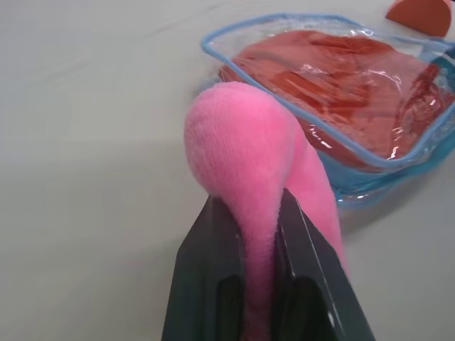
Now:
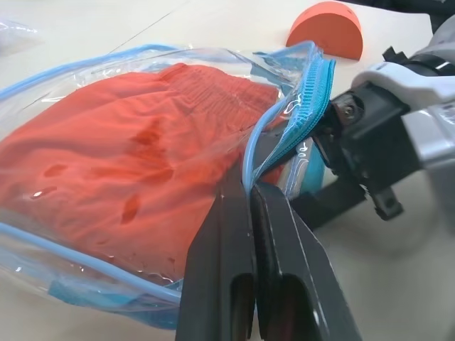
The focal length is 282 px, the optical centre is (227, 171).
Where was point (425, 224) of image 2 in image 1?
out of view
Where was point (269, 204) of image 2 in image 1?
on the gripper
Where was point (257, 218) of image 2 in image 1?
on the gripper
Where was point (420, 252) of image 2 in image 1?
out of view
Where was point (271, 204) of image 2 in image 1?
on the gripper
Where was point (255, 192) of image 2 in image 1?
on the gripper
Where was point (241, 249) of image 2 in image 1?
on the gripper
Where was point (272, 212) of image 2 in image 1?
on the gripper
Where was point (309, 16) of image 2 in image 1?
out of view
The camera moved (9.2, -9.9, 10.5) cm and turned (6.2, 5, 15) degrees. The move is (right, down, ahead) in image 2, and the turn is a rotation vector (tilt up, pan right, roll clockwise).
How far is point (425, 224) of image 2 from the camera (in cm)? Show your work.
Same point in image 1: out of view, so can't triangulate
Depth by eye ≈ 18.9 cm
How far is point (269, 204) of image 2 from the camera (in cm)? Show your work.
Same point in image 1: it moves with the camera, so can't triangulate
Depth by eye ≈ 7.1 cm
